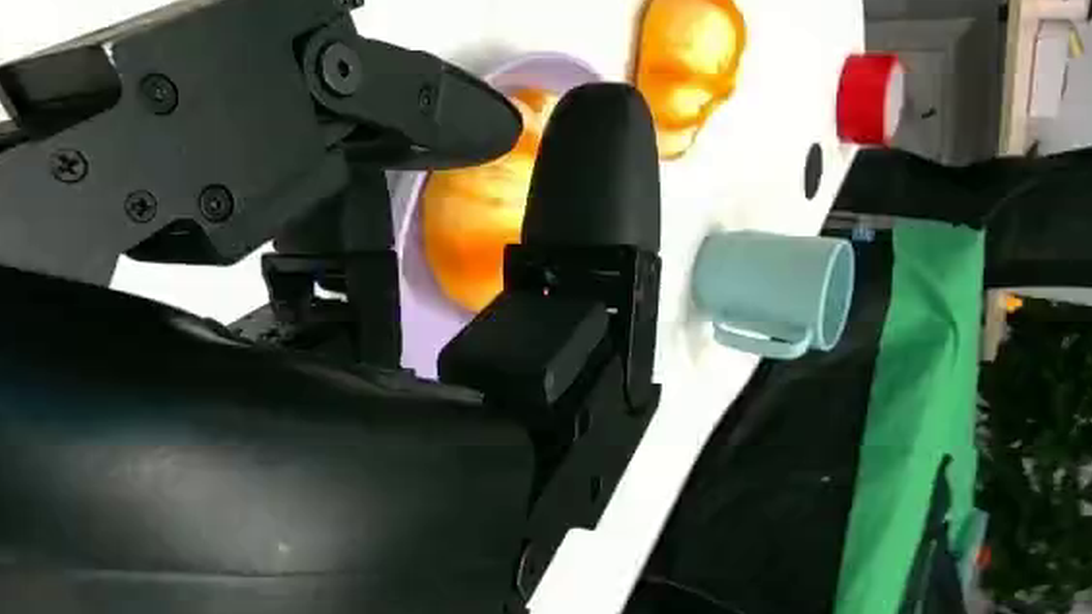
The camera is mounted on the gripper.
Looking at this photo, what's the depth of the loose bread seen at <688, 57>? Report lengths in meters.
Around 0.425 m.
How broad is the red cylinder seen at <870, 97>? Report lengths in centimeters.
Approximately 7.1 cm.
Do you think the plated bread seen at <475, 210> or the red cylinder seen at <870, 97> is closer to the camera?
The plated bread is closer to the camera.
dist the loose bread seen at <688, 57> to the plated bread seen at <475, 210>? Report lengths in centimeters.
They're about 19.5 cm apart.
